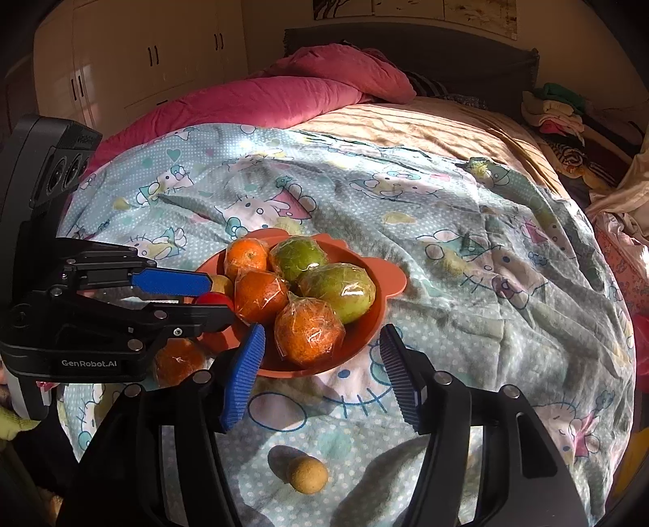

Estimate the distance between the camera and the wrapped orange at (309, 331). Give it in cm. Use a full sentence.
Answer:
Measured from the camera, the wrapped orange at (309, 331) is 12.5 cm away.
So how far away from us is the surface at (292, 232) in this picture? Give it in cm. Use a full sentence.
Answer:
By my estimate, the surface at (292, 232) is 24.8 cm from the camera.
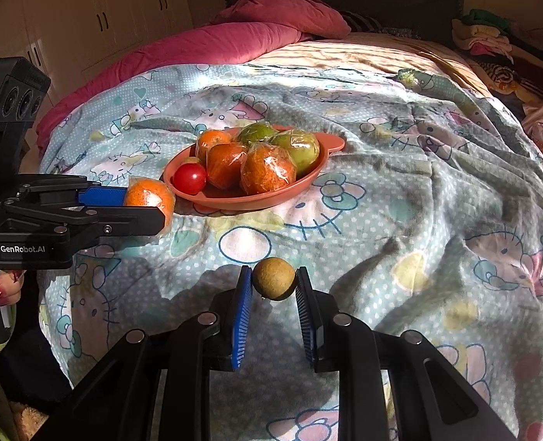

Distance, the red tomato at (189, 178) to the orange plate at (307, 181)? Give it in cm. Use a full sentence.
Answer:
Going straight from the red tomato at (189, 178) to the orange plate at (307, 181) covers 9.9 cm.
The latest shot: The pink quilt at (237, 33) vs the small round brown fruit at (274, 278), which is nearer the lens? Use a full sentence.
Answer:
Of the pink quilt at (237, 33) and the small round brown fruit at (274, 278), nearest the camera position is the small round brown fruit.
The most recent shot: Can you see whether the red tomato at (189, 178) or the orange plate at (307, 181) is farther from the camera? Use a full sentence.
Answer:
Between the red tomato at (189, 178) and the orange plate at (307, 181), the one lying at greater depth is the red tomato.
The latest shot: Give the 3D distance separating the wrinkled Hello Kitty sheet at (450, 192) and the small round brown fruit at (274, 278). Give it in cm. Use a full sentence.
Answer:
The real-world distance between the wrinkled Hello Kitty sheet at (450, 192) and the small round brown fruit at (274, 278) is approximately 14.9 cm.
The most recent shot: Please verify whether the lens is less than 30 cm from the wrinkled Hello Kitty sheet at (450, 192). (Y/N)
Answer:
Y
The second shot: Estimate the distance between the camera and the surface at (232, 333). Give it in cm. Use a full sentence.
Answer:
The depth at the surface at (232, 333) is 7.6 cm.
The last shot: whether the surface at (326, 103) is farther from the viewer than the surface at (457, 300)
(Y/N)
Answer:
Y
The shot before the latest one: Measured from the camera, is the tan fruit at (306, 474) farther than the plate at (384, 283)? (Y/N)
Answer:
N
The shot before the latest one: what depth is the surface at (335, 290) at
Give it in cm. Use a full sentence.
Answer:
The camera is separated from the surface at (335, 290) by 15.1 cm.
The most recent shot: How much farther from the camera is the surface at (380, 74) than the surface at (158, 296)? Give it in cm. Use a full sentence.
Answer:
The depth of the surface at (380, 74) minus the depth of the surface at (158, 296) comes out to 24.6 cm.
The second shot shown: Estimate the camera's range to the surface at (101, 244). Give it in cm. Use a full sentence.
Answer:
Along the camera's viewing axis, the surface at (101, 244) is 18.7 cm out.
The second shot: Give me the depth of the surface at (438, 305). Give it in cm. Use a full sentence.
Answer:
The depth at the surface at (438, 305) is 10.1 cm.
